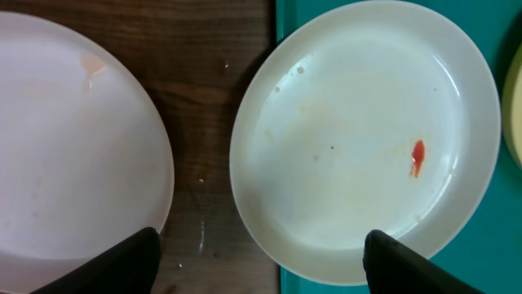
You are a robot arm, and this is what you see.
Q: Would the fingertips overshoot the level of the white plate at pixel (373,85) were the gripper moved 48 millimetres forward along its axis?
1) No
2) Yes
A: 1)
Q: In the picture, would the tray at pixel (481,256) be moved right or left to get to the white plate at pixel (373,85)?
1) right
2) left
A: 2)
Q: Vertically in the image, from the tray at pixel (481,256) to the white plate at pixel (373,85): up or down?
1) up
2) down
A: 1)
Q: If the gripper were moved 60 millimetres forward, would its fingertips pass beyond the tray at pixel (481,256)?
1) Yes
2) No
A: 2)
